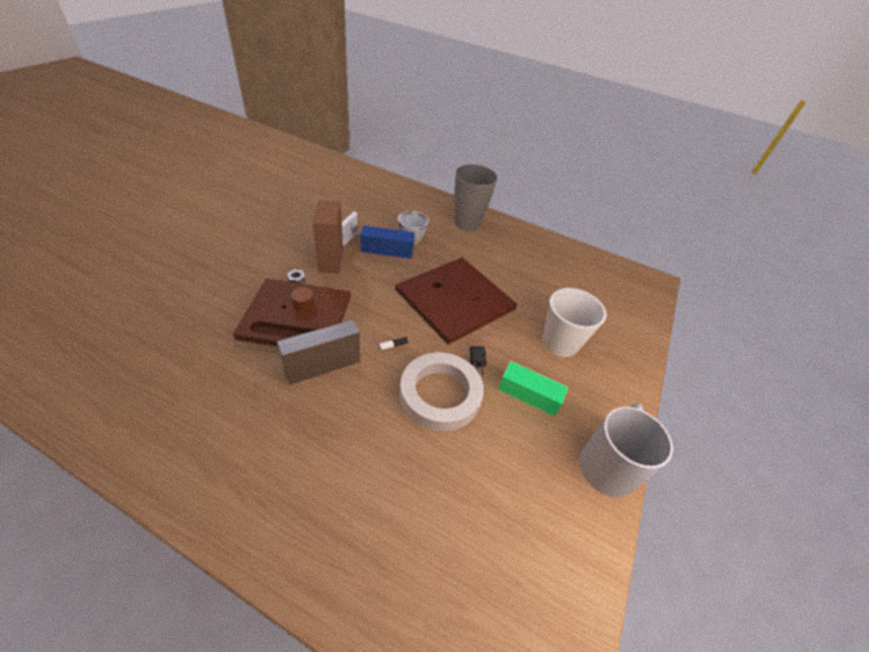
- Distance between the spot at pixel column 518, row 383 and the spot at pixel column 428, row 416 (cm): 13.6cm
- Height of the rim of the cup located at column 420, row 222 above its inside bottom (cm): 3.9cm
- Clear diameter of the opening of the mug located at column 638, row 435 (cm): 7.3cm
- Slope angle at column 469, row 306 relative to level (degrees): 1 deg
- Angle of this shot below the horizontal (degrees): 47 deg
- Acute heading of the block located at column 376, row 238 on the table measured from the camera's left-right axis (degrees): 5 deg
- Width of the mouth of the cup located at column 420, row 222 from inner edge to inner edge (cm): 5.6cm
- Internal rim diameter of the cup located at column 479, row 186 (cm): 8.0cm
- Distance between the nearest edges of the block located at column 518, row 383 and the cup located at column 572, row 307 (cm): 7.4cm
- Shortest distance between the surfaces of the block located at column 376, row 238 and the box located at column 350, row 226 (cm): 2.5cm
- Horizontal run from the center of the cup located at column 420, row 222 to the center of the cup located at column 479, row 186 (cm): 13.5cm
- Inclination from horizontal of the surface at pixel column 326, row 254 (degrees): 90 deg
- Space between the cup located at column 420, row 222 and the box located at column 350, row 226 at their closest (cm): 7.8cm
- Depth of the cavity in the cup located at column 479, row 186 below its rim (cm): 11.0cm
